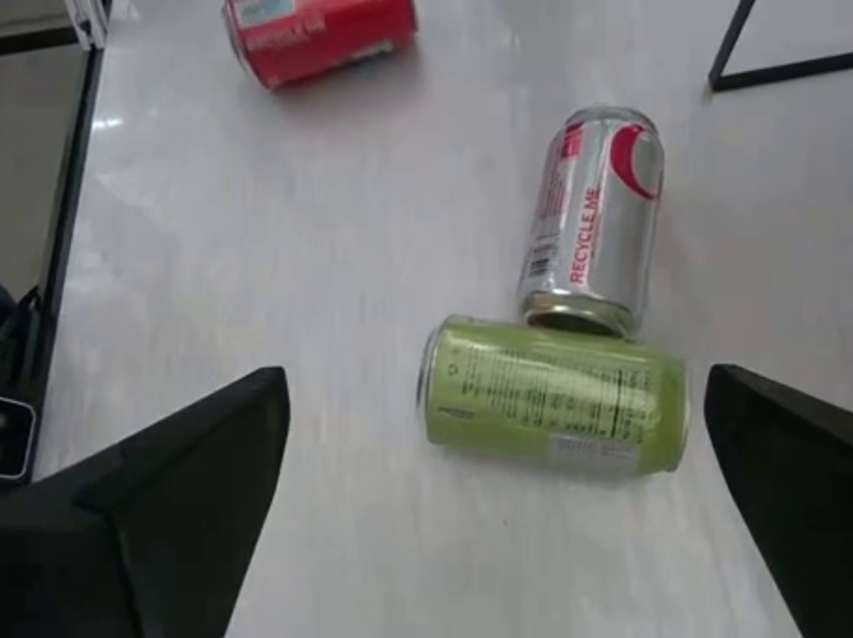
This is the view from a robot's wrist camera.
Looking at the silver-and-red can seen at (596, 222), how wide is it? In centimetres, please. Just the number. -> 5.9
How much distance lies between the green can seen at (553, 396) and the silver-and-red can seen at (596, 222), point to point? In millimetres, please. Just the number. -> 89
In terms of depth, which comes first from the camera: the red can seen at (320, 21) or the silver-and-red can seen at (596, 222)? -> silver-and-red can
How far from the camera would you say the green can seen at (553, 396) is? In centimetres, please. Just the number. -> 27.1
